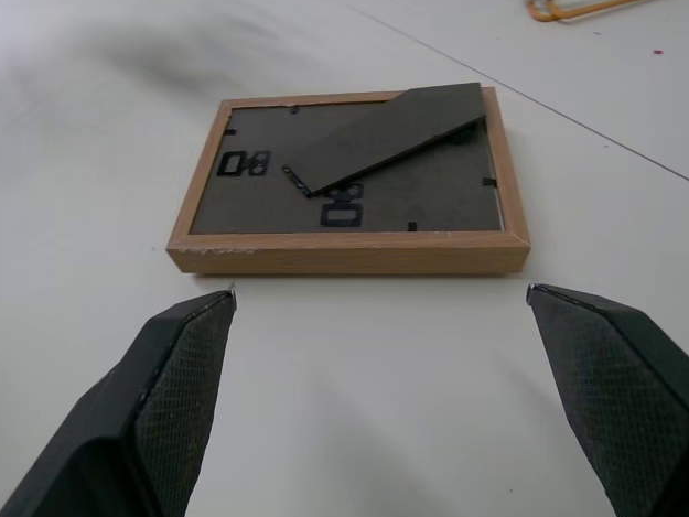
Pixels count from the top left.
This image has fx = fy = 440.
1. What distance is there between pixel (x=280, y=54) and pixel (x=461, y=81)?
Options: 6.9 centimetres | 10.0 centimetres | 21.3 centimetres | 14.6 centimetres
14.6 centimetres
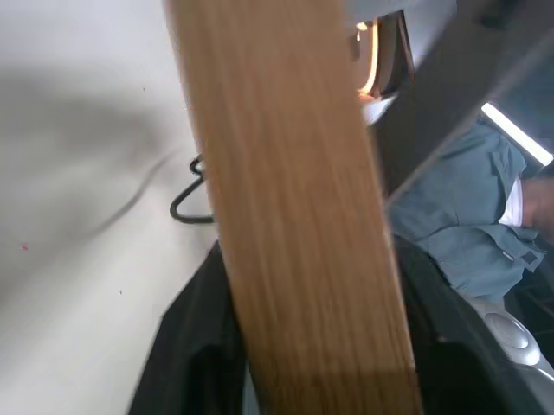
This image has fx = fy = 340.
2. What distance is there between pixel (x=357, y=318) and pixel (x=100, y=256)?
Options: 20.9 centimetres | 37.2 centimetres
20.9 centimetres
